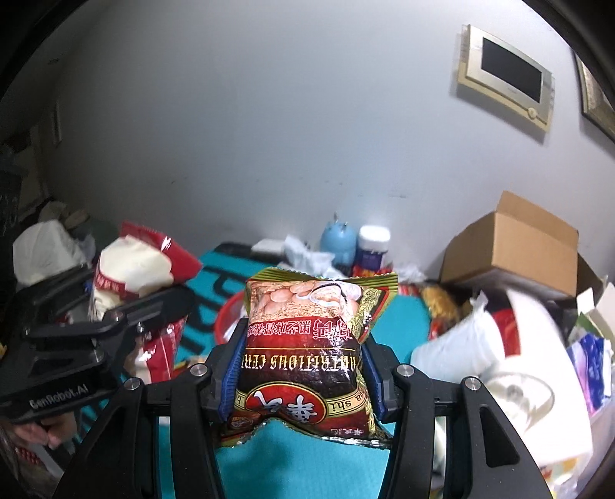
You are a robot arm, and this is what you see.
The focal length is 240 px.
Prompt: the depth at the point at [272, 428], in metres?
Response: 0.257 m

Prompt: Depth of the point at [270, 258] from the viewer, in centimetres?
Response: 59.2 cm

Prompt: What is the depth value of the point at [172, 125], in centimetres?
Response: 56.1 cm

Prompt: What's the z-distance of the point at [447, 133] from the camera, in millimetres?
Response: 355 mm

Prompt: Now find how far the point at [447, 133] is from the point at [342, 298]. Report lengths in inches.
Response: 18.4 in

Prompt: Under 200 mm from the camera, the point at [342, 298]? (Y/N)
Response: Y

